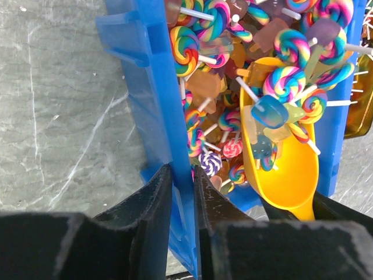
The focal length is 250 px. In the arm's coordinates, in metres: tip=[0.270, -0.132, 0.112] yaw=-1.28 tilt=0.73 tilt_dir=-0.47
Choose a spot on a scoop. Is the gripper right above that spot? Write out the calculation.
Scoop: pixel (282, 169)
Where the gripper would land: (130, 124)
Gap right in the picture ≈ 0.102 m
Gap up in the picture ≈ -0.032 m
Picture right, in the arm's axes = (cos(yaw), sin(yaw)) = (cos(-1.28), sin(-1.28)) = (0.287, -0.958)
Picture up, in the arm's axes = (-sin(yaw), cos(yaw)) = (0.958, 0.287)
Move = gap right · picture right + gap up · picture up = 0.102 · (0.287, -0.958) + (-0.032) · (0.958, 0.287) = (-0.001, -0.107) m
Target = tip + move = (0.270, -0.132) + (-0.001, -0.107) = (0.269, -0.239) m
Distance to move = √((-0.001)² + (-0.107)²) = 0.107 m
Lined up (within 0.02 m)? 0.107 ≥ 0.02, so no
